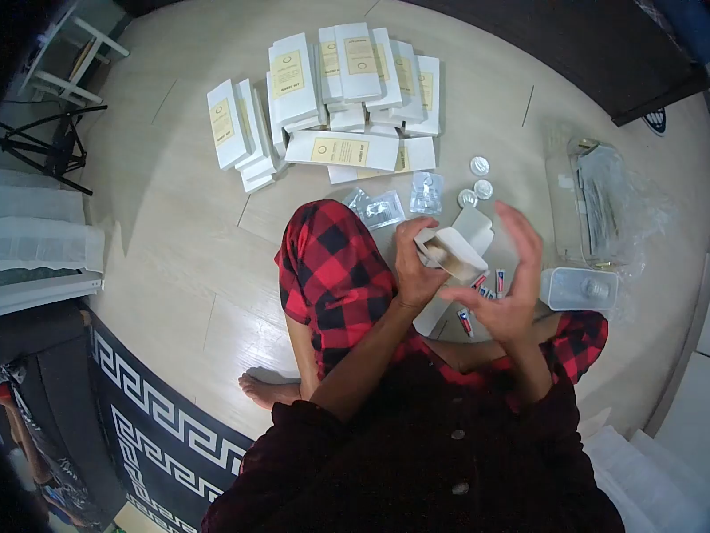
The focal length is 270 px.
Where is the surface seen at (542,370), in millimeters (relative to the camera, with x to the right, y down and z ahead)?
(217, 122, 245)

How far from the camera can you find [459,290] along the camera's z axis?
22.7 cm

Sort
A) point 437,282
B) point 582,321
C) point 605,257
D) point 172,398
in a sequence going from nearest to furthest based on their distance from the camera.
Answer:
point 437,282 → point 582,321 → point 605,257 → point 172,398

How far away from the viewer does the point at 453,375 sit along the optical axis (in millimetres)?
410

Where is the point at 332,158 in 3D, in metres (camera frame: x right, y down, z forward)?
(-0.042, -0.185, 0.442)

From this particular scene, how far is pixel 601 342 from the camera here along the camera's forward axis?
349mm

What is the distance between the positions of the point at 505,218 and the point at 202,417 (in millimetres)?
774

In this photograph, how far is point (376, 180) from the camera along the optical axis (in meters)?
0.487

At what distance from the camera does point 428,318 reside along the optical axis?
489 millimetres

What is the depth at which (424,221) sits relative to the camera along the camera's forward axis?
30.6cm

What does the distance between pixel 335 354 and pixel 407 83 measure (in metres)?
0.481

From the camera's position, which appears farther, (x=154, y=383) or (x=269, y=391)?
(x=154, y=383)

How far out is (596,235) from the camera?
43.3 centimetres

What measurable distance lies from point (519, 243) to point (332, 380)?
29.3cm

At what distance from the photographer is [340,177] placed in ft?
1.557

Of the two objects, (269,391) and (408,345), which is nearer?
(408,345)

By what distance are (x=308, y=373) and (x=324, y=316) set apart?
0.142 metres

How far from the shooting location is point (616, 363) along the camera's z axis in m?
0.493

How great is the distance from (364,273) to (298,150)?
0.817 ft

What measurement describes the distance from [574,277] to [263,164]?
67.7 cm

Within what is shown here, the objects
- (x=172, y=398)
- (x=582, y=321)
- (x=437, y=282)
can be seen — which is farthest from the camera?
(x=172, y=398)

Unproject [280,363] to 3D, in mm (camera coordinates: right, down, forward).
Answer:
(-159, 200, 530)

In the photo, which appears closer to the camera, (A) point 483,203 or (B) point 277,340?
(A) point 483,203
